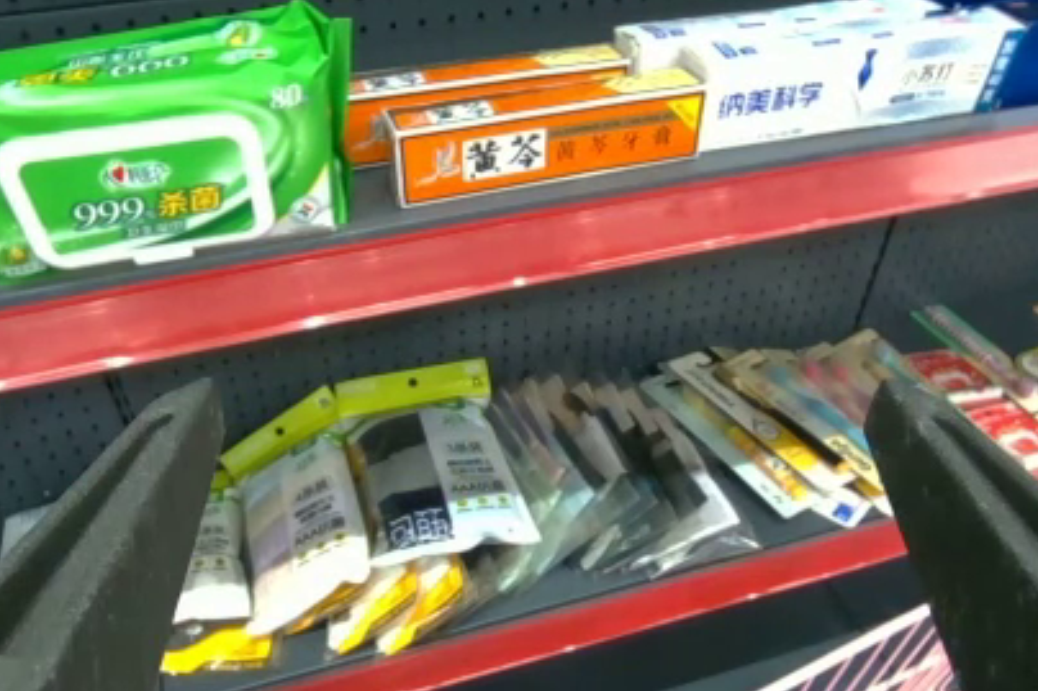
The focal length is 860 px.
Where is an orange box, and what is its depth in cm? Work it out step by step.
Pixel: (481, 145)
Edge pixels: (397, 159), (699, 111)
Size in pixels = sqrt((699 - 397)^2 + (159 - 111)^2) = 306 px
Real size ≈ 17.6 cm
Depth = focal length * real size / size in pixels = 860 * 17.6 / 306 = 49.5 cm
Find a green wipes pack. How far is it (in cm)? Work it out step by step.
Pixel: (137, 145)
Edge pixels: (92, 38), (128, 261)
Size in pixels = sqrt((128 - 92)^2 + (261 - 38)^2) = 226 px
Real size ≈ 10.2 cm
Depth = focal length * real size / size in pixels = 860 * 10.2 / 226 = 38.8 cm
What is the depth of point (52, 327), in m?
0.424
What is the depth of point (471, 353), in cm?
89.4
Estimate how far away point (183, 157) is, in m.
0.384
